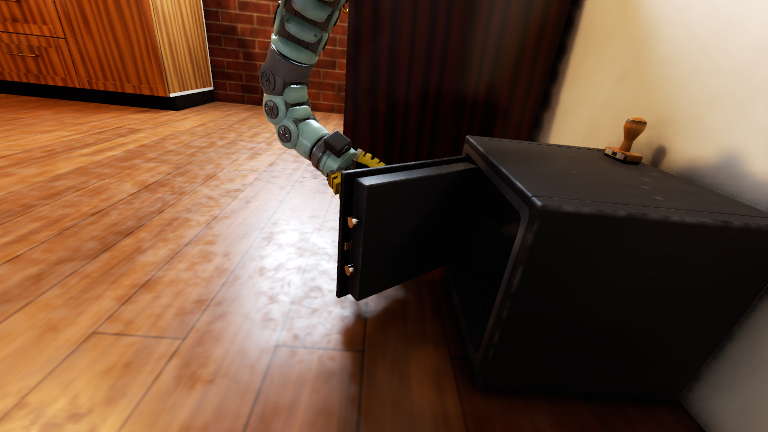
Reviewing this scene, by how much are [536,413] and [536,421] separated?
0.01m

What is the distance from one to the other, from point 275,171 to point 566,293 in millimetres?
1064

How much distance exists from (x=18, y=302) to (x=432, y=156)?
0.96 m

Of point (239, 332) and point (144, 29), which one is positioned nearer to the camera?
point (239, 332)

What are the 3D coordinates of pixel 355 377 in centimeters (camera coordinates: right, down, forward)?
(-4.2, 23.7, 46.6)

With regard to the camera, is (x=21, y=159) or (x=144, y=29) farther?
(x=144, y=29)

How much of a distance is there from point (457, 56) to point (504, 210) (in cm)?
49.1

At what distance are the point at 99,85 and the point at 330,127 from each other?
4.424 ft

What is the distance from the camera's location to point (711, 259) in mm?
367

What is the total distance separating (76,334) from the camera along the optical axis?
0.48 m

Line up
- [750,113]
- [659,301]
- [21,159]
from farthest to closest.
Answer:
[21,159] > [750,113] > [659,301]

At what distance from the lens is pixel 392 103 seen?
941 mm

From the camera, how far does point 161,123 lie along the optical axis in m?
1.68

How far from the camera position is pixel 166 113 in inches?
74.90

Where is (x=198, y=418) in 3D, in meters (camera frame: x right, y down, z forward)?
(-0.230, 0.251, 0.395)

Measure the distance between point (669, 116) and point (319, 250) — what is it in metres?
0.72

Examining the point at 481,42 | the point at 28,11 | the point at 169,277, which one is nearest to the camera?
the point at 169,277

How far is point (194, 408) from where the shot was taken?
1.328 feet

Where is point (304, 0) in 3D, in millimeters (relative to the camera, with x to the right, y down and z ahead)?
(-110, -297, 438)

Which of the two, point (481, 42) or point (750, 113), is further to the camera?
point (481, 42)

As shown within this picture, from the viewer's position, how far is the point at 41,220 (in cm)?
75.2

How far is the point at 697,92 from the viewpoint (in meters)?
0.50

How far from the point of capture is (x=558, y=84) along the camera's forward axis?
35.15 inches
